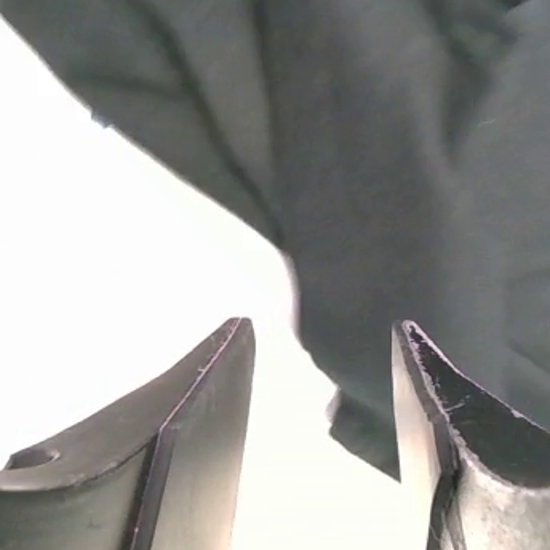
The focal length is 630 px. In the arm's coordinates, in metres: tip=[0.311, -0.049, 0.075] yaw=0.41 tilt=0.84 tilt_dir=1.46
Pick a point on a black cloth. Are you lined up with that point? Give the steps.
Black cloth: pixel (534, 119)
Going straight down, the gripper lands at: (230, 278)
Error right in the picture ≈ 0.134 m
Error up in the picture ≈ 0.054 m
Picture right, in the arm's axes = (cos(yaw), sin(yaw)) = (cos(0.41), sin(0.41)) = (0.917, 0.399)
Picture up, in the arm's axes = (-sin(yaw), cos(yaw)) = (-0.399, 0.917)
Move = error right × picture right + error up × picture up = 0.134 × (0.917, 0.399) + 0.054 × (-0.399, 0.917) = (0.101, 0.103) m
Target = tip + move = (0.311, -0.049) + (0.101, 0.103) = (0.412, 0.054) m
Distance to move = √(0.101² + 0.103²) = 0.144 m
Lined up (within 0.02 m)? 0.144 ≥ 0.02, so no
